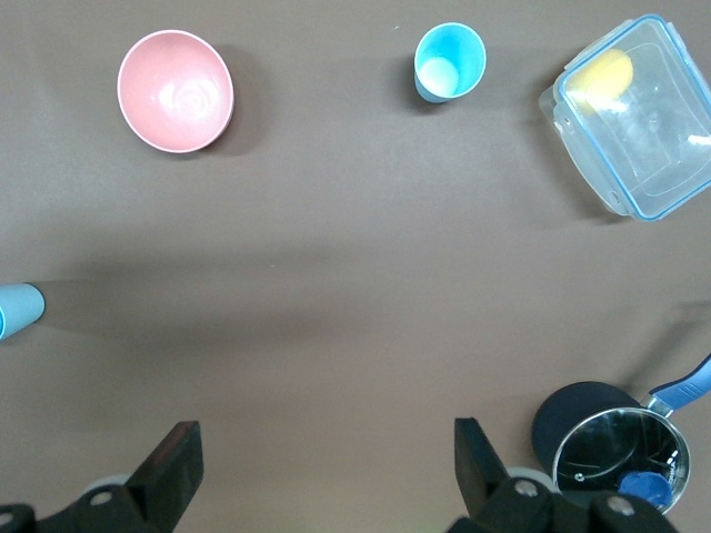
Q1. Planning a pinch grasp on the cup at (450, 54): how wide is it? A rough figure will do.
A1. 3 inches.

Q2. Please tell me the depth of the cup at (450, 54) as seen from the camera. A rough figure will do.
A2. 20 inches.

